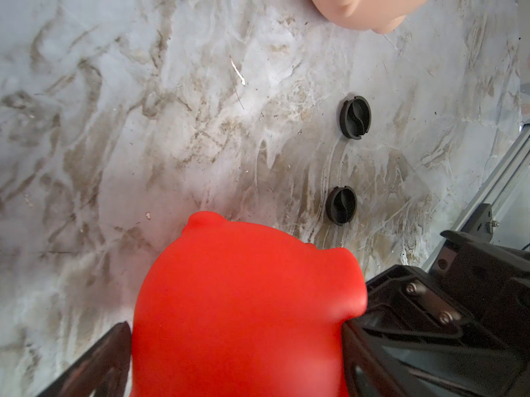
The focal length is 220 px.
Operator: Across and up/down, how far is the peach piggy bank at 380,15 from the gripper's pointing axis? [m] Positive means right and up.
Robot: 0.089, 0.124
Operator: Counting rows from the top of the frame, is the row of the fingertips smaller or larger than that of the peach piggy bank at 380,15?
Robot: larger
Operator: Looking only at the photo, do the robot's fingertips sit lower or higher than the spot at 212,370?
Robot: higher
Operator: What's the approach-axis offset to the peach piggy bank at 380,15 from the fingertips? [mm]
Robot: 111
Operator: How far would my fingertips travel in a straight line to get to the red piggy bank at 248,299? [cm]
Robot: 2.4
